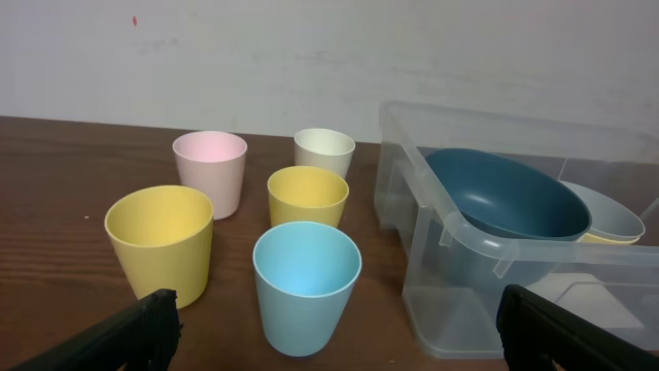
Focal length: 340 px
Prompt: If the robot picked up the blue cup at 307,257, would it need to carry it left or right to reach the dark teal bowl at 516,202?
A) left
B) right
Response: B

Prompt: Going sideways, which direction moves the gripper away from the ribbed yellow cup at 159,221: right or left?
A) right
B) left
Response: A

